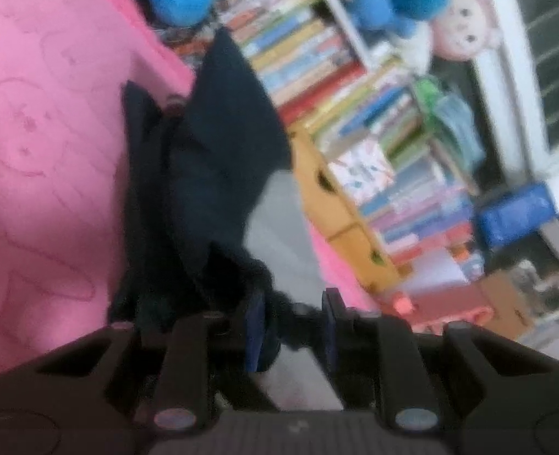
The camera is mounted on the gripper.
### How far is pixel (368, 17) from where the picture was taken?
55.8 cm

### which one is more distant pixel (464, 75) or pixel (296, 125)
pixel (464, 75)

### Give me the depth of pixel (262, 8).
51.7 cm

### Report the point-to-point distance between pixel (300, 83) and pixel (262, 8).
13.6 cm

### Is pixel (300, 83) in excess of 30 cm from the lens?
yes

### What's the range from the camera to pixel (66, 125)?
22.5 cm

